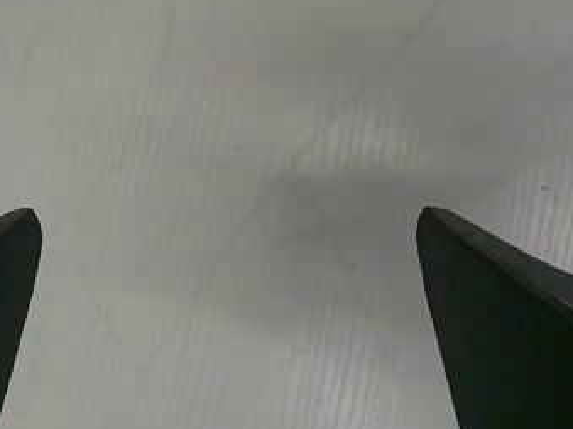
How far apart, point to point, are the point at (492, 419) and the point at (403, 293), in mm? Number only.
169
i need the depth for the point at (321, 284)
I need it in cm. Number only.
29.3
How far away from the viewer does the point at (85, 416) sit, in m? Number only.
0.325
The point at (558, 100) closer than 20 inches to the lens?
yes
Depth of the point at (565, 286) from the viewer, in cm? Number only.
10.8
